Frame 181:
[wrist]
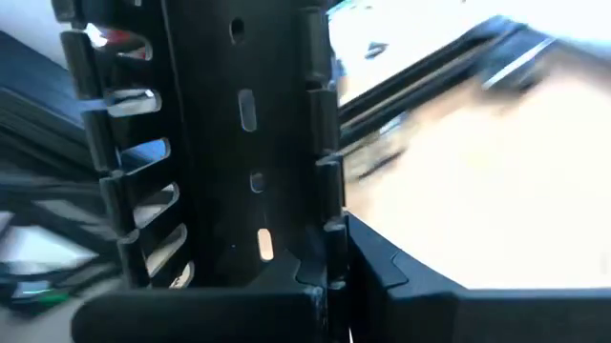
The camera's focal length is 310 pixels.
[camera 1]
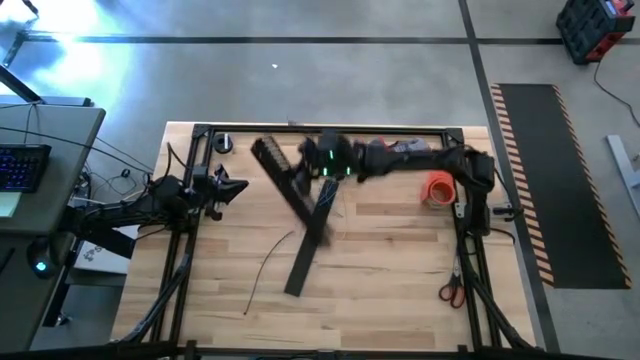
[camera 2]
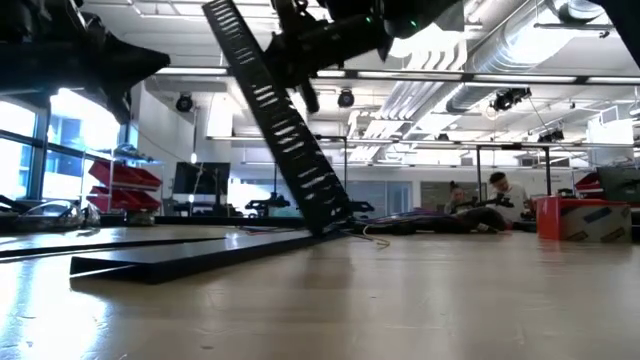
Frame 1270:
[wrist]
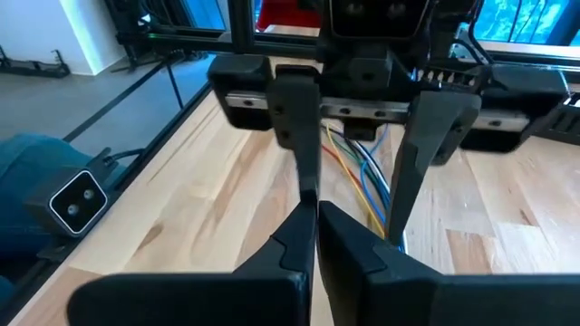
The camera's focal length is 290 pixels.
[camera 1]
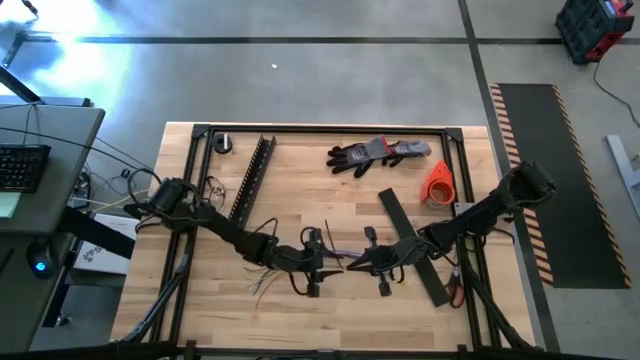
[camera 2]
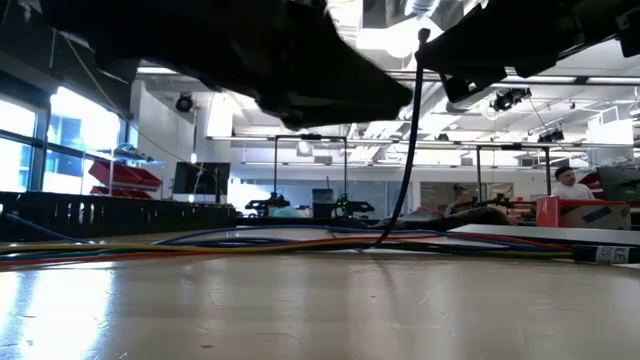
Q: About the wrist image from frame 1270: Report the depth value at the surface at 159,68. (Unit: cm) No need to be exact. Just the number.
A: 249
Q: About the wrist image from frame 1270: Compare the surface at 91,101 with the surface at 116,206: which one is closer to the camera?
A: surface at 116,206
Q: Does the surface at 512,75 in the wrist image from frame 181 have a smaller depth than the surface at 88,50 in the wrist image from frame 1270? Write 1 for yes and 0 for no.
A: 1
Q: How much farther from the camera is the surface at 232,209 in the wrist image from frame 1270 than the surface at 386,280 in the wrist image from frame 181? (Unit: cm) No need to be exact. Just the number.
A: 23
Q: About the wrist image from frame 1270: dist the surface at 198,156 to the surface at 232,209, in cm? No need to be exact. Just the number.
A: 10
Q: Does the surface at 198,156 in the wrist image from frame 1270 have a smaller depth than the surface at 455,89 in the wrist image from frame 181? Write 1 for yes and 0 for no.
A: 1
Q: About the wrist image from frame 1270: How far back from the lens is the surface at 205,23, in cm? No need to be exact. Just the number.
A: 260
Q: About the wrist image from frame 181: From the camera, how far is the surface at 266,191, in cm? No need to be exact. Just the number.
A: 12
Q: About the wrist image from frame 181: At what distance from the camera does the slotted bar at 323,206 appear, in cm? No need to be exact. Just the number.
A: 8
